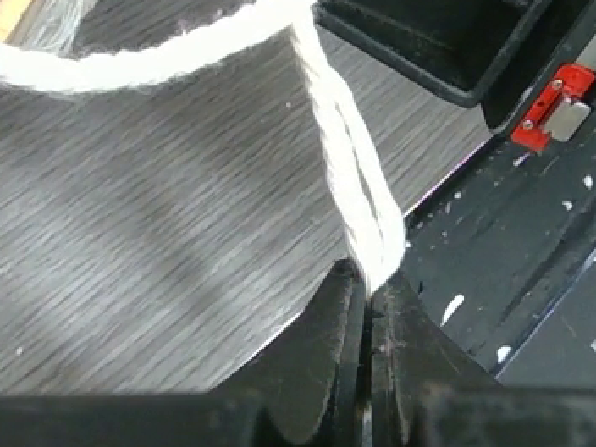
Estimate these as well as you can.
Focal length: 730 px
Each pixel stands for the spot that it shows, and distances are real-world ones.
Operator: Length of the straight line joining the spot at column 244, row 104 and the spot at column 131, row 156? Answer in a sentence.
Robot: A string stretched from the spot at column 244, row 104 to the spot at column 131, row 156 would measure 4.2 cm.
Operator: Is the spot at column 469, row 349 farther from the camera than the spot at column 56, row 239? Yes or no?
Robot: Yes
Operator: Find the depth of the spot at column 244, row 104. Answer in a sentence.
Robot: The distance between the lens and the spot at column 244, row 104 is 25.1 cm.
